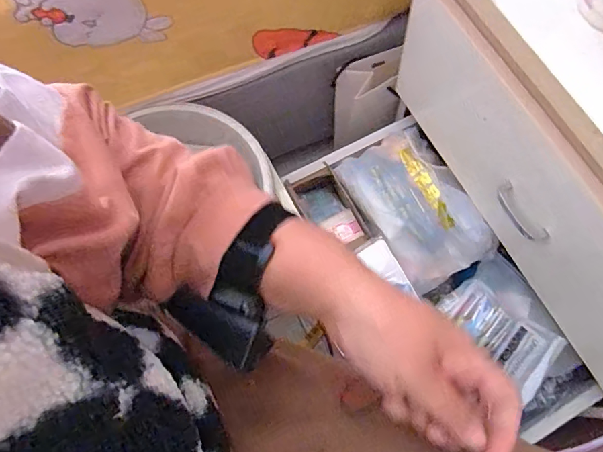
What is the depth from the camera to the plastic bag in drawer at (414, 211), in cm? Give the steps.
Edge pixels: (370, 147), (463, 271)
True size across the view ≈ 20.5 cm
Apparent size = √((463 − 370)² + (271 − 147)²) = 155 px
Focal length ≈ 450 px
Distance from the camera = focal length × true size / apparent size = 450 × 20.5 / 155 = 59.5 cm
